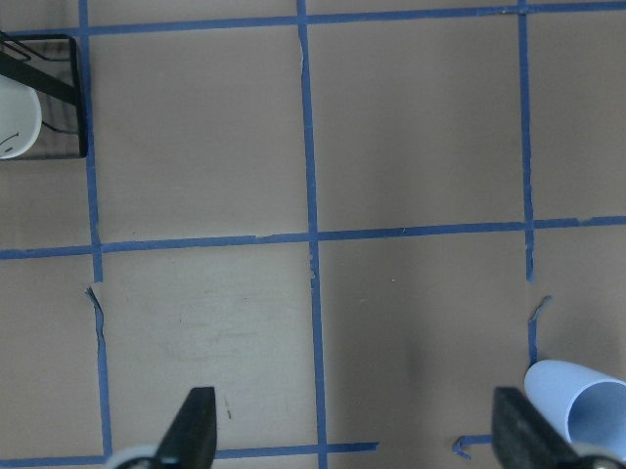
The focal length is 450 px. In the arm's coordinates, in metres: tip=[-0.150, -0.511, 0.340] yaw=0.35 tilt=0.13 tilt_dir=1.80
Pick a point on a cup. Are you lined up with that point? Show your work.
Cup: pixel (585, 420)
Going straight down, the gripper lands at: (325, 294)
Error right in the picture ≈ 0.267 m
Error up in the picture ≈ -0.132 m
Picture right, in the arm's axes = (cos(yaw), sin(yaw)) = (cos(0.35), sin(0.35)) = (0.939, 0.343)
Picture up, in the arm's axes = (-sin(yaw), cos(yaw)) = (-0.343, 0.939)
Move = error right × picture right + error up × picture up = 0.267 × (0.939, 0.343) + (-0.132) × (-0.343, 0.939) = (0.296, -0.032) m
Goal = tip + move = (-0.150, -0.511) + (0.296, -0.032) = (0.146, -0.543) m
Distance to move = √(0.296² + (-0.032)²) = 0.298 m
Lined up (within 0.02 m)? 0.298 ≥ 0.02, so no
